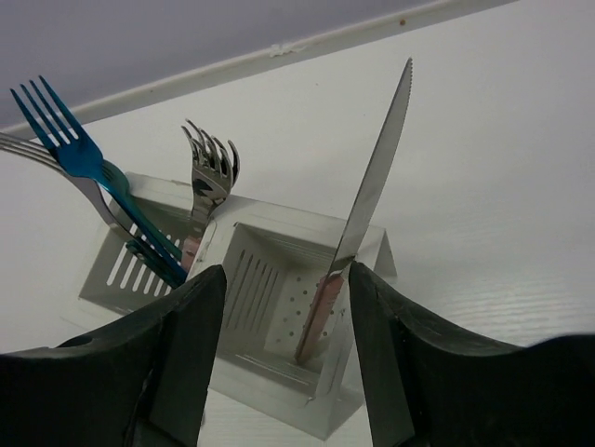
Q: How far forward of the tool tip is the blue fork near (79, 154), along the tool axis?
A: 9.3 centimeters
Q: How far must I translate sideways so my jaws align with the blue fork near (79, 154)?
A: left: 12.6 centimeters
